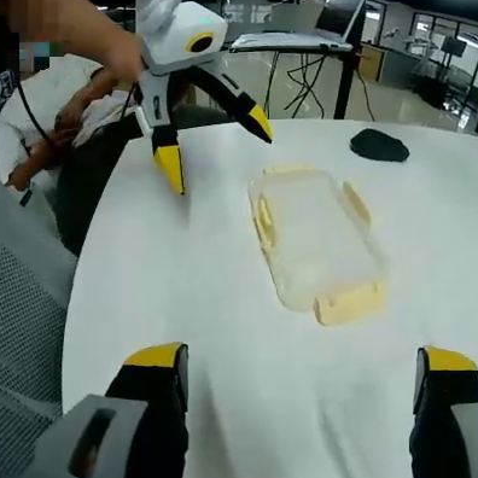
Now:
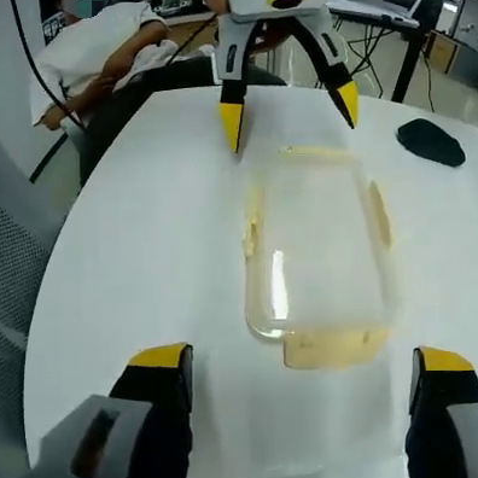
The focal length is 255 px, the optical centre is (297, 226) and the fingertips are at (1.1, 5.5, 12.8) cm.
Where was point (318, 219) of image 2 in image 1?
[311, 216]
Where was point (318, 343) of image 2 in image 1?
[341, 300]
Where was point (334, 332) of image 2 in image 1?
[350, 290]
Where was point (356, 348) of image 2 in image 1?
[370, 297]
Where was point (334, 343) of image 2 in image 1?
[353, 298]
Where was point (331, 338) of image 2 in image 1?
[349, 294]
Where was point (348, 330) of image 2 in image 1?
[359, 286]
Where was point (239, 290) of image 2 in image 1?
[267, 277]
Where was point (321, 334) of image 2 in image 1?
[341, 294]
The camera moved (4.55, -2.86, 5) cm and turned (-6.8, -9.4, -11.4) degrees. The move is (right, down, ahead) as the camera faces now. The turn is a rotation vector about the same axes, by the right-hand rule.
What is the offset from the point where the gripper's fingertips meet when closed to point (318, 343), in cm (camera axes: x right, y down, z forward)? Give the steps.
In image 1: (341, 300)
Lens distortion: too large to triangulate
Depth by eye: about 14.5 cm
Right of the camera: about 1.3 cm
Down from the camera: about 7.2 cm
Offset = (right, down, depth) - fingertips = (1.3, 7.2, 14.5) - (1.1, 5.5, 12.8) = (0.2, 1.7, 1.7) cm
Between the fingers? no
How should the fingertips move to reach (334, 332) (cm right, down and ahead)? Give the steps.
In image 1: (350, 290)
Lens distortion: too large to triangulate
Depth by eye: about 15.0 cm
Right of the camera: about 2.4 cm
Down from the camera: about 6.7 cm
Offset = (right, down, depth) - fingertips = (2.4, 6.7, 15.0) - (1.1, 5.5, 12.8) = (1.3, 1.2, 2.2) cm
Between the fingers? no
